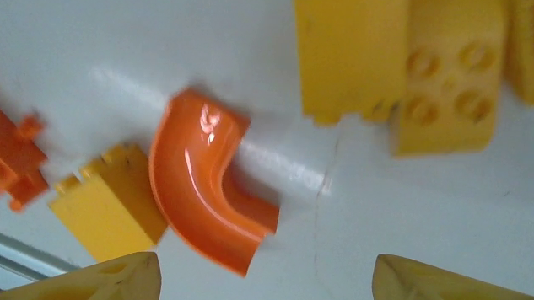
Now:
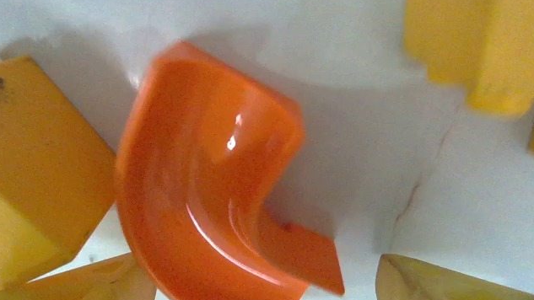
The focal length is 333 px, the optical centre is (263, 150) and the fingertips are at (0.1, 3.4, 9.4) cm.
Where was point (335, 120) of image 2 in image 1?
[270, 132]
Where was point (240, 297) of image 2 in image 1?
[219, 237]
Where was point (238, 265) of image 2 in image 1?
[218, 216]
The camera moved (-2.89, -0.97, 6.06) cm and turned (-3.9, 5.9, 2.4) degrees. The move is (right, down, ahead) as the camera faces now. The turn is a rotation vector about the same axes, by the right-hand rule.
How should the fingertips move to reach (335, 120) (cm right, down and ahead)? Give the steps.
Match in image 1: (270, 132)
Lens distortion: small
Without the rotation = (270, 132) rotated by (3.9, -5.9, -2.4) degrees = (234, 109)
Disparity in x = 234 − 335 = -101 px
Pixels from centre = 234 − 263 = -29 px
Depth = (focal length × move right − pixels from centre × move ahead) / disparity = (333 × (-2.89) − (-29) × 6.06) / (-101) = (-962.37 − (-175.74)) / (-101) = -786.63 / (-101) = 7.8 cm
Right of the camera = (x − centre x) × depth / focal length = (335 − 263) × 7.8 / 333 = 1.7 cm
Down from the camera = (y − centre y) × depth / focal length = (120 − 150) × 7.8 / 333 = -0.7 cm
From the fingertips = (right, down, depth) − fingertips = (1.7, -0.7, 7.8) − (0.1, 3.4, 9.4) = (1.6, -4.1, -1.6) cm
Would closing now pinch that exact spot? no
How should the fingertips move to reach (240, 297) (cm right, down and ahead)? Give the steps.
Match in image 1: (219, 237)
Lens distortion: small
Without the rotation = (219, 237) rotated by (3.9, -5.9, -2.4) degrees = (188, 217)
Disparity in y = 217 − 297 = -80 px
Pixels from centre = 217 − 150 = 67 px
Depth = (focal length × move down − pixels from centre × move ahead) / disparity = (333 × (-0.97) − 67 × 6.06) / (-80) = (-323.01 − 406.02) / (-80) = -729.03 / (-80) = 9.1 cm
Right of the camera = (x − centre x) × depth / focal length = (240 − 263) × 9.1 / 333 = -0.6 cm
Down from the camera = (y − centre y) × depth / focal length = (297 − 150) × 9.1 / 333 = 4.0 cm
From the fingertips = (right, down, depth) − fingertips = (-0.6, 4.0, 9.1) − (0.1, 3.4, 9.4) = (-0.7, 0.6, -0.3) cm
Would closing now pinch that exact spot? yes
